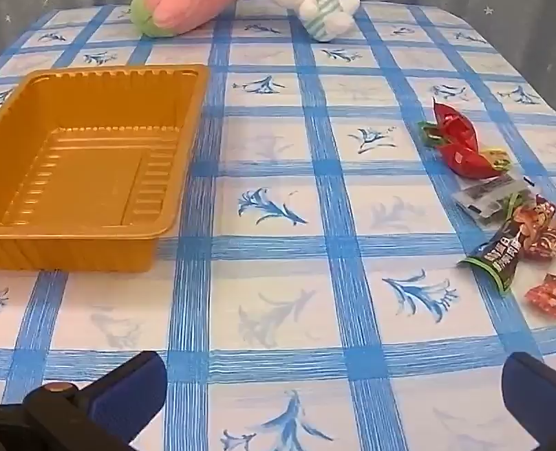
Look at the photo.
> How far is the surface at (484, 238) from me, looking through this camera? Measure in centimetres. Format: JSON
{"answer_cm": 42.5}
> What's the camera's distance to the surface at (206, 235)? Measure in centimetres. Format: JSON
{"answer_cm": 42.3}
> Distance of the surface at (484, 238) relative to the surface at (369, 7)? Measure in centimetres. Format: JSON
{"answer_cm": 62.4}
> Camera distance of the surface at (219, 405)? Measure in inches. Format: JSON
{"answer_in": 12.1}
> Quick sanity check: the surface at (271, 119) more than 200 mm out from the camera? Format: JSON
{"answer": true}
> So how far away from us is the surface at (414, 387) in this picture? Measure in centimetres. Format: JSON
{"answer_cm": 31.6}
